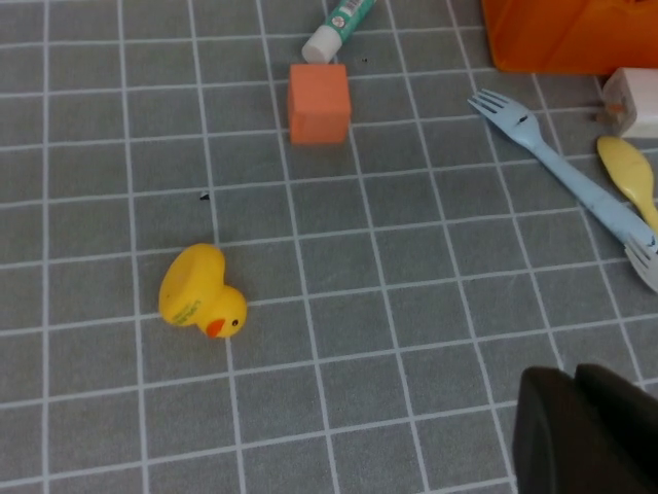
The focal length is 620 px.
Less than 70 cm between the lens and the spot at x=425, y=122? yes
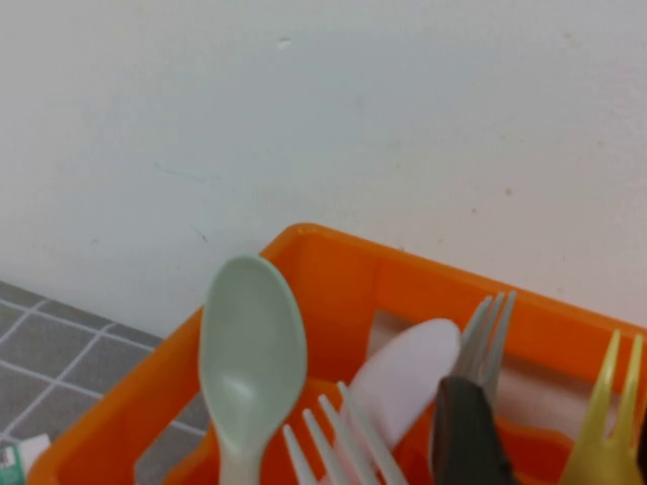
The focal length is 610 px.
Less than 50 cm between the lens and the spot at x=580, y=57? yes
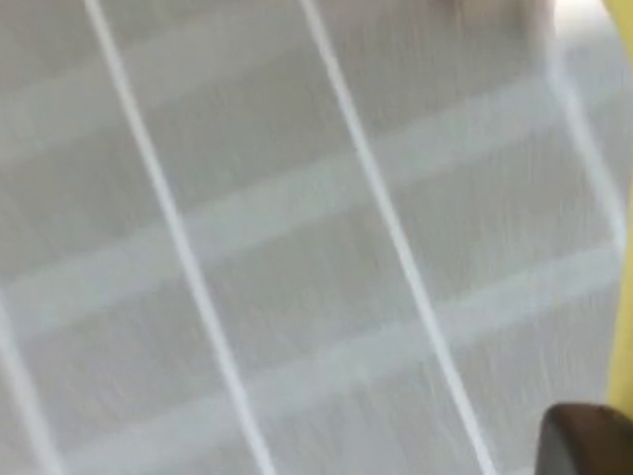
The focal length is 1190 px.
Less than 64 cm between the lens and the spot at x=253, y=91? yes
